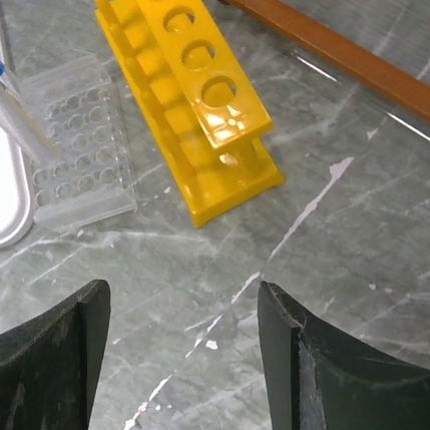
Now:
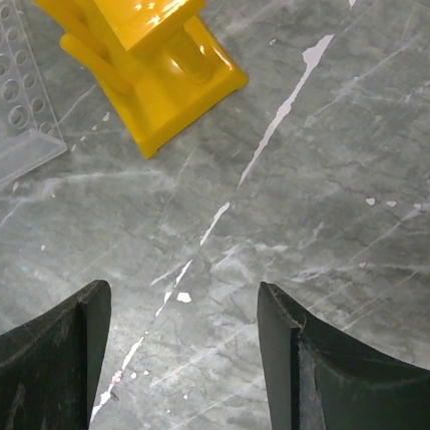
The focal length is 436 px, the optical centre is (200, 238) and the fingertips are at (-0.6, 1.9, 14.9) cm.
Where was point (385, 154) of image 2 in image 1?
[386, 252]
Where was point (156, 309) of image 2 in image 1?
[186, 352]
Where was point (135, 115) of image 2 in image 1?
[194, 192]
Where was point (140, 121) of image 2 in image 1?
[197, 198]
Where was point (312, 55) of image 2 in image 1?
[337, 170]
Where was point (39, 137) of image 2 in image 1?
[121, 194]
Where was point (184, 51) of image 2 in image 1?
[245, 154]
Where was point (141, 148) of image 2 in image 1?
[193, 219]
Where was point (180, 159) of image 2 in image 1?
[224, 232]
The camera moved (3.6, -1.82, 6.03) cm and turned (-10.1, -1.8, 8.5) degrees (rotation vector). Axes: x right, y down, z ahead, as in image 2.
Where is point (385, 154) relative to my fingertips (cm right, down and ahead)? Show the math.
In image 1: (386, 252)
Lens distortion: small
Without the rotation = (386, 252) rotated by (10.1, 1.8, -8.5) degrees = (400, 145)
Parallax in x = 400 - 385 = 15 px
Pixels from centre = 400 - 200 = 200 px
Depth = (focal length * move right - pixels from centre * move ahead) / parallax = (436 * 3.6 - 200 * 6.03) / 15 = (1569.6 - 1206) / 15 = 363.6 / 15 = 24.2 cm
Right of the camera = (x - centre x) * depth / focal length = (385 - 200) * 24.2 / 436 = 10.3 cm
Down from the camera = (y - centre y) * depth / focal length = (154 - 238) * 24.2 / 436 = -4.7 cm
From the fingertips = (right, down, depth) - fingertips = (10.3, -4.7, 24.2) - (-0.6, 1.9, 14.9) = (10.9, -6.6, 9.3) cm
Would the fingertips close on that exact spot? no
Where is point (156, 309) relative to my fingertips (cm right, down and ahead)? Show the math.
In image 1: (186, 352)
Lens distortion: small
Without the rotation = (186, 352) rotated by (10.1, 1.8, -8.5) degrees = (211, 273)
Parallax in x = 211 - 156 = 55 px
Pixels from centre = 211 - 200 = 11 px
Depth = (focal length * move right - pixels from centre * move ahead) / parallax = (436 * 3.6 - 11 * 6.03) / 55 = (1569.6 - 66.33) / 55 = 1503.27 / 55 = 27.3 cm
Right of the camera = (x - centre x) * depth / focal length = (156 - 200) * 27.3 / 436 = -2.8 cm
Down from the camera = (y - centre y) * depth / focal length = (309 - 238) * 27.3 / 436 = 4.4 cm
From the fingertips = (right, down, depth) - fingertips = (-2.8, 4.4, 27.3) - (-0.6, 1.9, 14.9) = (-2.2, 2.5, 12.4) cm
Would the fingertips close on that exact spot? no
